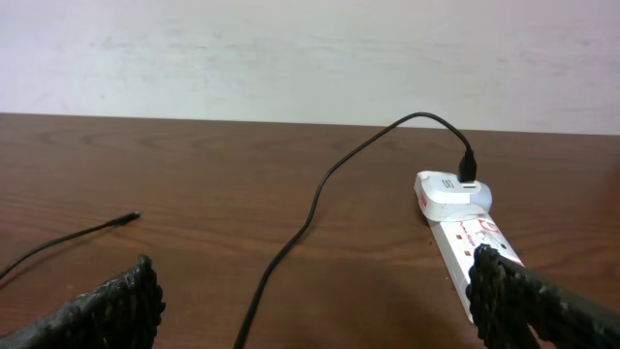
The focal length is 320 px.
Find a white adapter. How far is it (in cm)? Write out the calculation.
Location: (455, 203)
Endpoints: (440, 249), (495, 225)
Size in pixels = sqrt((495 - 440)^2 + (249 - 225)^2) = 60 px
True size ≈ 6.6 cm
Depth = focal length * true size / size in pixels = 320 * 6.6 / 60 = 35.2 cm
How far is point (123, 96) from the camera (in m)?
0.618
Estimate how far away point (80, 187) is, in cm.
42.9
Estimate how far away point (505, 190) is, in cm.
43.4
